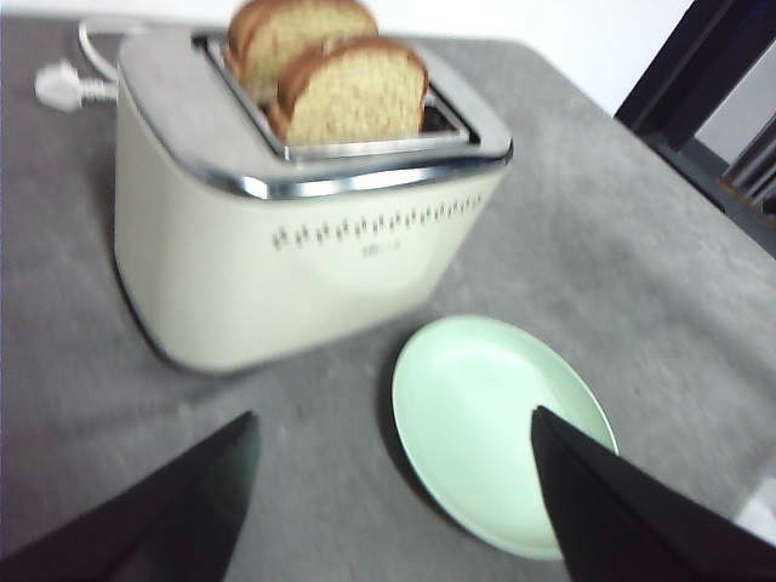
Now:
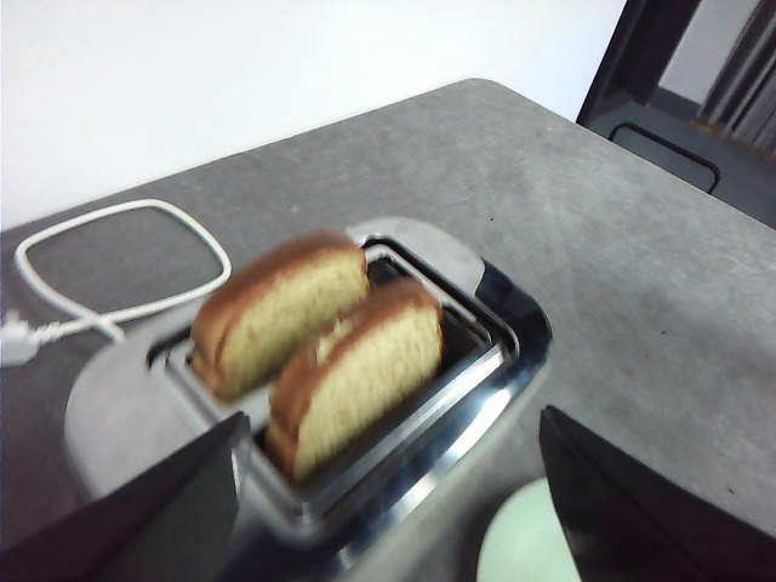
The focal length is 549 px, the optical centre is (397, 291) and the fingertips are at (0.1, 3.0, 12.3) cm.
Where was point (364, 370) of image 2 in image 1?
[355, 89]
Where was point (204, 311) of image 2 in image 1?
[244, 7]
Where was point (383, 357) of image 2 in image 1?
[373, 87]
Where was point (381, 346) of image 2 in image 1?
[374, 74]
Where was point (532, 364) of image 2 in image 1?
[490, 160]
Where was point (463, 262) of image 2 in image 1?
[459, 85]
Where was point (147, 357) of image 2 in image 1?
[191, 38]
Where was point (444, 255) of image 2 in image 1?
[444, 76]
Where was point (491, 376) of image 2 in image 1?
[455, 147]
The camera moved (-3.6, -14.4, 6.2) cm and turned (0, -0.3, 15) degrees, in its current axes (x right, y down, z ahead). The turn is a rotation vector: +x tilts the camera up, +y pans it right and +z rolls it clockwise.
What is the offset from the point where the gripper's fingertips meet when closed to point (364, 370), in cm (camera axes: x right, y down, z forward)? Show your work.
Same point in image 1: (355, 89)
Lens distortion: small
Without the rotation = (355, 89) rotated by (0, 0.3, -15) degrees = (307, 106)
Disparity in y = 106 − 370 = -264 px
Pixels from centre = 106 − 291 = -185 px
Depth = (focal length × move down − pixels from centre × move ahead) ÷ disparity = (549 × (-14.4) − (-185) × 6.2) ÷ (-264) = (-7905.6 − (-1147)) ÷ (-264) = -6758.6 ÷ (-264) = 25.6 cm
Right of the camera = (x − centre x) × depth ÷ focal length = (364 − 397) × 25.6 ÷ 549 = -1.5 cm
Down from the camera = (y − centre y) × depth ÷ focal length = (370 − 291) × 25.6 ÷ 549 = 3.7 cm
From the fingertips = (right, down, depth) − fingertips = (-1.5, 3.7, 25.6) − (0.1, 3.0, 12.3) = (-1.6, 0.7, 13.3) cm
Between the fingers? no
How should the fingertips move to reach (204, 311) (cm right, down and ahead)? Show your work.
Same point in image 1: (244, 7)
Lens distortion: small
Without the rotation = (244, 7) rotated by (0, 0.3, -15) degrees = (179, 56)
Disparity in y = 56 − 311 = -255 px
Pixels from centre = 56 − 291 = -235 px
Depth = (focal length × move down − pixels from centre × move ahead) ÷ disparity = (549 × (-14.4) − (-235) × 6.2) ÷ (-255) = (-7905.6 − (-1457)) ÷ (-255) = -6448.6 ÷ (-255) = 25.3 cm
Right of the camera = (x − centre x) × depth ÷ focal length = (204 − 397) × 25.3 ÷ 549 = -8.9 cm
Down from the camera = (y − centre y) × depth ÷ focal length = (311 − 291) × 25.3 ÷ 549 = 0.9 cm
From the fingertips = (right, down, depth) − fingertips = (-8.9, 0.9, 25.3) − (0.1, 3.0, 12.3) = (-9.0, -2.1, 13.0) cm
Between the fingers? no
